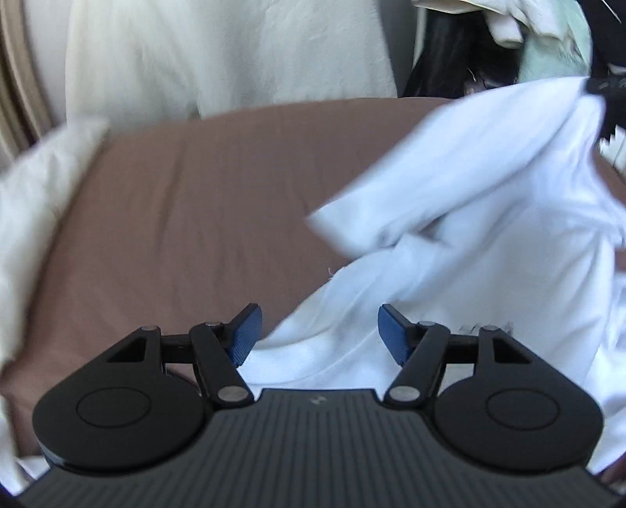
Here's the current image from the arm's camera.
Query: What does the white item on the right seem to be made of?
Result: It seems to be made of soft fabric.
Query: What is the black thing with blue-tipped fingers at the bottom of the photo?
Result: It is a robot gripper.
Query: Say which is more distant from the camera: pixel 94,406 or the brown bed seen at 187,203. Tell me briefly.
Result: The brown bed seen at 187,203 is deeper.
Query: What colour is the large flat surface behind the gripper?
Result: Brown.
